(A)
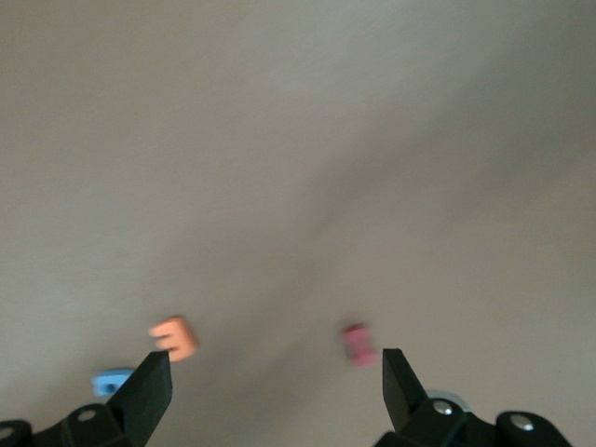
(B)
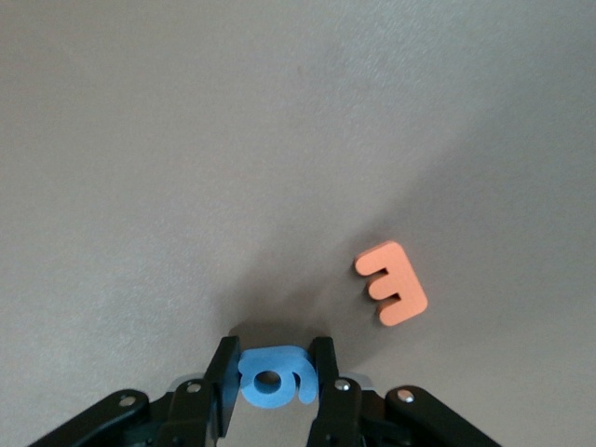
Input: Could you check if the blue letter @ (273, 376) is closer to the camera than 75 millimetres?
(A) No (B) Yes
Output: A
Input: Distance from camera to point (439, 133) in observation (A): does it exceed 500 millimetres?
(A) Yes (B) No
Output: B
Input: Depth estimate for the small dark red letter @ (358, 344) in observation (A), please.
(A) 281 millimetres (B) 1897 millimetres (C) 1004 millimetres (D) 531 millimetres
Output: A
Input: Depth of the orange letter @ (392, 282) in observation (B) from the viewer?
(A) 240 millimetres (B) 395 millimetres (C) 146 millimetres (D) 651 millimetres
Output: C
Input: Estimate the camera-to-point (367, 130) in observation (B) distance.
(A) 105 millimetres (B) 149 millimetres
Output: B
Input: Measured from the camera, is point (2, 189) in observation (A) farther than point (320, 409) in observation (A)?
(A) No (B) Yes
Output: A
